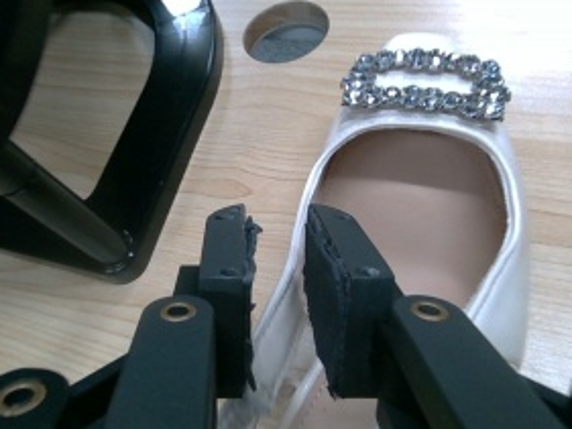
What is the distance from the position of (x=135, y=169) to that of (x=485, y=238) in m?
0.159

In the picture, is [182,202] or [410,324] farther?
[182,202]

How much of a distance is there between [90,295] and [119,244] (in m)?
0.035

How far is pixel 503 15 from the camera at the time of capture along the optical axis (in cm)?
22.9

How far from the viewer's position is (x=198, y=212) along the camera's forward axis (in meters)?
0.211

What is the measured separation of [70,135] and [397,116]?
0.190 metres

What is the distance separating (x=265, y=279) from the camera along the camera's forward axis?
188mm

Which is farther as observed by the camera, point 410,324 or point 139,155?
point 139,155

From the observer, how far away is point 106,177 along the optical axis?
21.6 cm

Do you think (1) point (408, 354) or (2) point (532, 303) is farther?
(2) point (532, 303)

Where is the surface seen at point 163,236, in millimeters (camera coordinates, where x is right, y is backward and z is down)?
(-59, -208, 11)

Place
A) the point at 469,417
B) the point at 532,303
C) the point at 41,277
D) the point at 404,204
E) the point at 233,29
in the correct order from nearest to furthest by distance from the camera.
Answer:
the point at 469,417 < the point at 532,303 < the point at 404,204 < the point at 41,277 < the point at 233,29

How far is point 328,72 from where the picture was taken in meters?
0.235

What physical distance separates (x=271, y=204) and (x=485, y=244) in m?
0.089

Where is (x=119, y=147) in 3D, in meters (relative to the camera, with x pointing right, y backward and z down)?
(-0.088, -0.224, -0.035)

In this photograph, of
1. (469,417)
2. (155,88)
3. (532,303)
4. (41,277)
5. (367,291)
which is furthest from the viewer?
(155,88)

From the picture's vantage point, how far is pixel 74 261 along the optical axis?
197 millimetres

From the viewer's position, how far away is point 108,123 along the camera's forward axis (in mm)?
252

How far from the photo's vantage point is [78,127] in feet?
0.837

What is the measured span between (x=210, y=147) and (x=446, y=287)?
130 mm

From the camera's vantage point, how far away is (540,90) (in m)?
0.206

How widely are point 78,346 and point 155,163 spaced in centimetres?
9.3

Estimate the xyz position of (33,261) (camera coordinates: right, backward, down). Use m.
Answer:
(-0.129, -0.214, 0.024)
